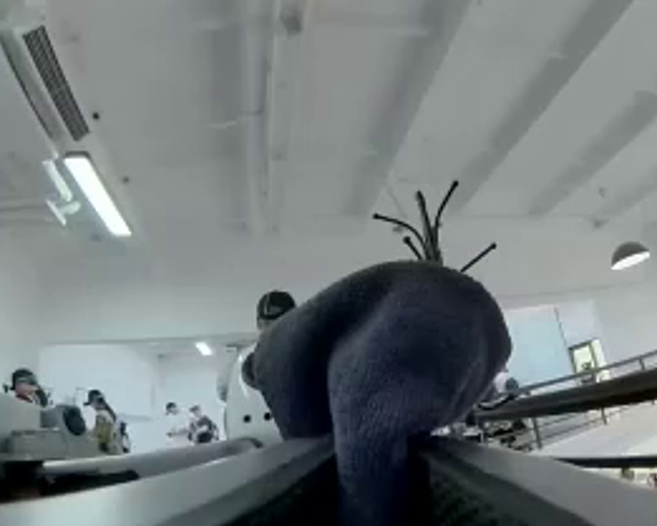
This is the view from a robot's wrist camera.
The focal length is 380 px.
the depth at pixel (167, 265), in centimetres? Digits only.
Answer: 583.5
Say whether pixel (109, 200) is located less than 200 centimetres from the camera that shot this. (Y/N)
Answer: N
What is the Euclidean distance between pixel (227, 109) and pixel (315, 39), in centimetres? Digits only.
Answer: 123.7
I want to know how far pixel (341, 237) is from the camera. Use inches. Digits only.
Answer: 248.0
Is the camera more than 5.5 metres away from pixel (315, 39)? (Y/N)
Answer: N
